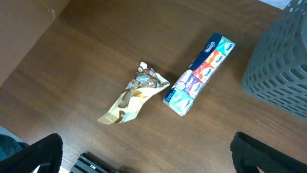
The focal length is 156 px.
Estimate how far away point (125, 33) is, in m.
0.541
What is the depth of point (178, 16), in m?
0.555
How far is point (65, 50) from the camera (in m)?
0.529
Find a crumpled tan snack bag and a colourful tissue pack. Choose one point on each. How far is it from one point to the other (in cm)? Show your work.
Crumpled tan snack bag: pixel (137, 94), depth ~ 43.6 cm
Colourful tissue pack: pixel (199, 82), depth ~ 43.1 cm
Difference across the image ~ 17.6 cm
Depth difference = 43.6 - 43.1 = 0.5 cm
Distance = sqrt(difference across the image**2 + depth difference**2) = sqrt(17.6**2 + 0.5**2) = 17.6 cm
